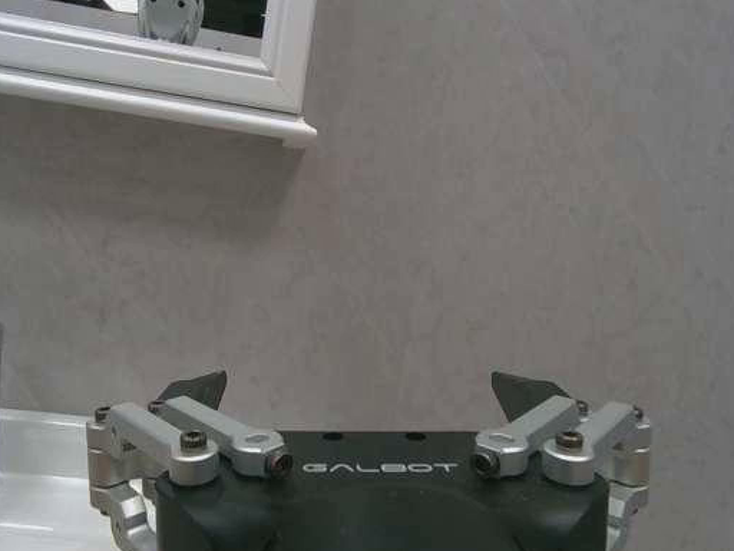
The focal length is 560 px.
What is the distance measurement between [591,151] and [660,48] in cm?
17.0

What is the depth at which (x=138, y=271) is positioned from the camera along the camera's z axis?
66.4cm

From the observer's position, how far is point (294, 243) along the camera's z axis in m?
0.697

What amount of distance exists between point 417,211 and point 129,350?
0.401m

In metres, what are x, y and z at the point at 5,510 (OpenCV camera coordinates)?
(-0.391, 0.254, 0.583)

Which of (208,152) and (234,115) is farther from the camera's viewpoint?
(208,152)

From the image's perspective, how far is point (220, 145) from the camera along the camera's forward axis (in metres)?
0.661

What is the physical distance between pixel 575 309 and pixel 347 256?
1.069ft

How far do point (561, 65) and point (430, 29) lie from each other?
0.598ft

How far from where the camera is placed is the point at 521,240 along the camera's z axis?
755 mm

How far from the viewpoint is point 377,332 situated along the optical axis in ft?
2.411

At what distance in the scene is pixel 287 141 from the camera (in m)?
0.609

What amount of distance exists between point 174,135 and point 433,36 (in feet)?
1.133

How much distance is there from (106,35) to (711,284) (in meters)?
0.842

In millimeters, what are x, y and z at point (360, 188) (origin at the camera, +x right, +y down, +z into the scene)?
(-9, -111, 704)

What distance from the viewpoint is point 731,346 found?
0.841m

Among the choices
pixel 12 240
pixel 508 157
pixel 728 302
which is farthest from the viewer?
pixel 728 302

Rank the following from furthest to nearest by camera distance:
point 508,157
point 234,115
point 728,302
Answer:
point 728,302
point 508,157
point 234,115

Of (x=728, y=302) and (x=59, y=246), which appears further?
(x=728, y=302)

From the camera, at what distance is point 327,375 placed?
0.729 meters

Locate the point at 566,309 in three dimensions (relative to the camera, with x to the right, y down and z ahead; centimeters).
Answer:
(27.1, 4.5, 78.1)

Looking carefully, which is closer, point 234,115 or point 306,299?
point 234,115

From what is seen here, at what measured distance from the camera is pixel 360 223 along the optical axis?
710 mm
